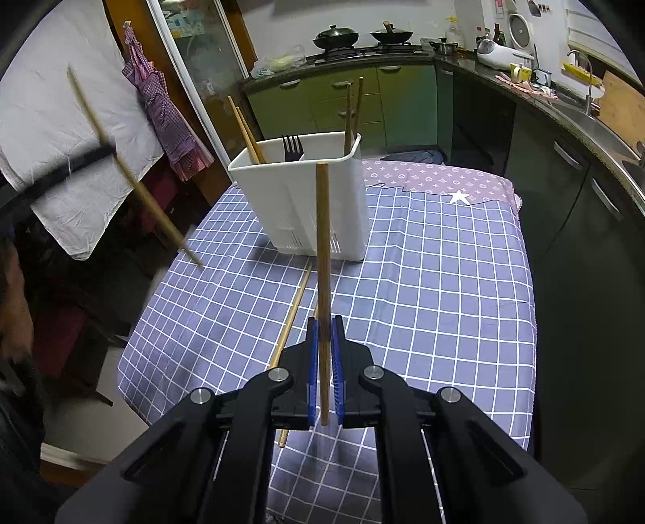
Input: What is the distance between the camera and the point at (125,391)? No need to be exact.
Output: 28 cm
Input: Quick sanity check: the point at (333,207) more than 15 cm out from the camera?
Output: yep
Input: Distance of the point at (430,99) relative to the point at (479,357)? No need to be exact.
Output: 173 cm
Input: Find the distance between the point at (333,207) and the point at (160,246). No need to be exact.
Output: 142 cm
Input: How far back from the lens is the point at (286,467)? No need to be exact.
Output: 20 cm
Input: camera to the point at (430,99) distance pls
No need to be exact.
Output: 129 cm
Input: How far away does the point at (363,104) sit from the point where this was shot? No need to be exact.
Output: 139 cm
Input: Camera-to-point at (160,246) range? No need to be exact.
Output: 128 cm
